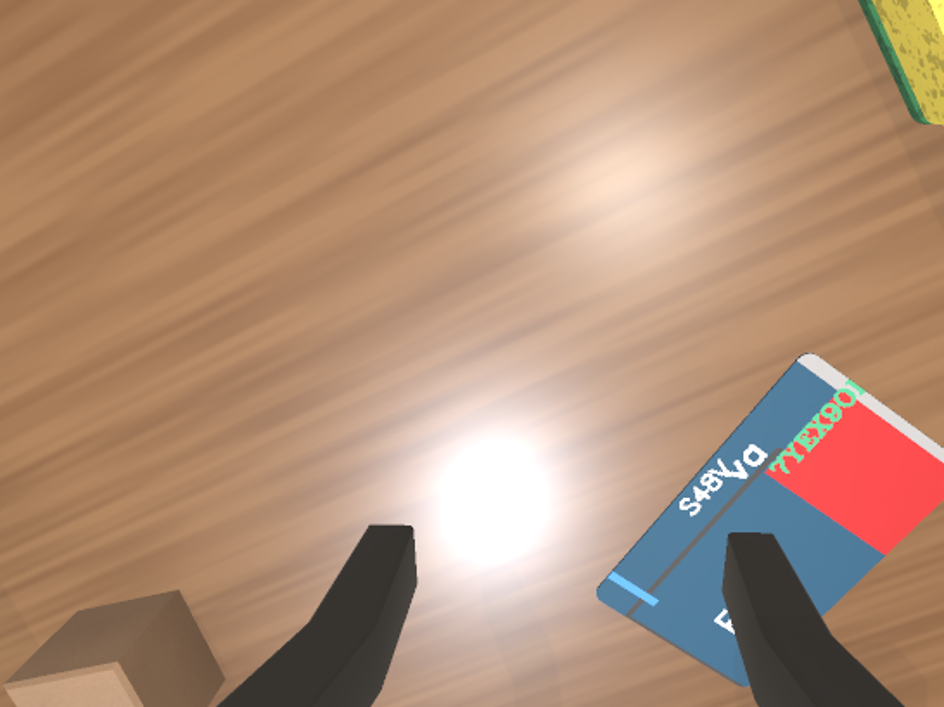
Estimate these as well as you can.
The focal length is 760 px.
Input: Along the line the hand is pointing, how far ahead of the fingertips does the block near (118, 685) lie? Use a full sentence.
Output: Moving straight along its axis, the tool tip reaches the level of the block near (118, 685) after 15 millimetres.
Input: Determine the vertical component, in the gripper camera image, of the block near (118, 685)'s offset from the gripper's pointing line. Use a full sentence.
Output: In the eye-in-hand camera, the up/down gap between the gripper's aim and the block near (118, 685) is 48 millimetres down.
Input: Hey, is the card within 180 millimetres of your fingertips right now? (Y/N)
Output: Y
Input: Tell me how much farther the gripper must advance to line up with the spot at pixel (459, 607). Use a full sentence.
Output: The gripper's remaining advance to be level with the spot at pixel (459, 607) is 46 millimetres.
Input: left or right for the spot at pixel (424, 25)
Use a full sentence.
Output: Aligning the TCP with the spot at pixel (424, 25) requires a shift to the left.
Input: Where does the spot at pixel (459, 607) lie vertically with respect to the gripper's line of approach, according to the wrist camera? Use a full sentence.
Output: For the arm to point straight at the spot at pixel (459, 607), its up/down shift in the gripper's own frame is 46 millimetres down.
Input: how far is the block near (118, 685) off the gripper centerline, left or right? Use a full sentence.
Output: The lateral shift required before the jaws line up with the block near (118, 685) is 109 millimetres to the left.
